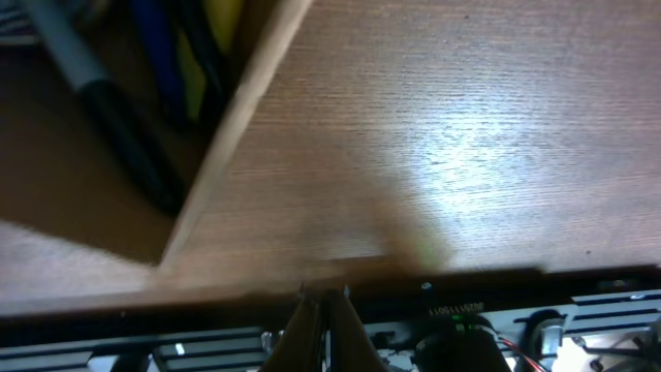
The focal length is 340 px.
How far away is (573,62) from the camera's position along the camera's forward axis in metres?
0.182

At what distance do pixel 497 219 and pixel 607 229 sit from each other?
99 mm

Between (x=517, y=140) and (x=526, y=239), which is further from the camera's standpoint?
(x=526, y=239)

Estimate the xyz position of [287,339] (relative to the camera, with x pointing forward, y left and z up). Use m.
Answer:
(0.066, 0.008, -0.030)

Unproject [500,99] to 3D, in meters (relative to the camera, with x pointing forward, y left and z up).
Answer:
(0.189, -0.098, 0.048)

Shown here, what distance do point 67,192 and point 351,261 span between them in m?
0.185

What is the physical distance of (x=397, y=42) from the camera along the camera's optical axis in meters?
0.167

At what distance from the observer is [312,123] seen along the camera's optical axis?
185 mm

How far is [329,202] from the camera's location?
0.215m

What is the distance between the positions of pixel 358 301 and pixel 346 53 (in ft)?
0.610

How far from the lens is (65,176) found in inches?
3.96

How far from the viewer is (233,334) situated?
0.826 ft

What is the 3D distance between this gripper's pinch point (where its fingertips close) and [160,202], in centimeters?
6.5

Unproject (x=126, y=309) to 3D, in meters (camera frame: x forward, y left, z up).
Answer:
(0.249, 0.150, -0.093)

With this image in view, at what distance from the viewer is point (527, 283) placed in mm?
283

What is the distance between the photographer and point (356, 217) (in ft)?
0.736

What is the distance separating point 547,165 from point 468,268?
0.097 m

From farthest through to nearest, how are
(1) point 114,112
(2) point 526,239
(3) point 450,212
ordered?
(2) point 526,239 → (3) point 450,212 → (1) point 114,112

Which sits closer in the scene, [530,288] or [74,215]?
[74,215]

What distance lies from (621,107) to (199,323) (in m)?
0.316

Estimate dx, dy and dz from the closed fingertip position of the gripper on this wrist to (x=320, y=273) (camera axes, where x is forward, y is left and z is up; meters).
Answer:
(0.154, 0.005, -0.031)

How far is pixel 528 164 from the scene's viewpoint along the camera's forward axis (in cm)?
21.6

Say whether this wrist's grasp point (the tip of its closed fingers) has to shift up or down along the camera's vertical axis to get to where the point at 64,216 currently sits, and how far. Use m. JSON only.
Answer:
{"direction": "up", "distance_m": 0.026}

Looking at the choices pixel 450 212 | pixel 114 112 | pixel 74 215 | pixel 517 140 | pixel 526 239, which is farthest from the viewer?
pixel 526 239

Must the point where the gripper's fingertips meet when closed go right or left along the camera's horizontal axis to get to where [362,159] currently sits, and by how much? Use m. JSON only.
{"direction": "right", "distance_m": 0.021}

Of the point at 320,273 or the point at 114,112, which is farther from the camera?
the point at 320,273

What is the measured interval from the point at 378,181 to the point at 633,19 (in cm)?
15.6
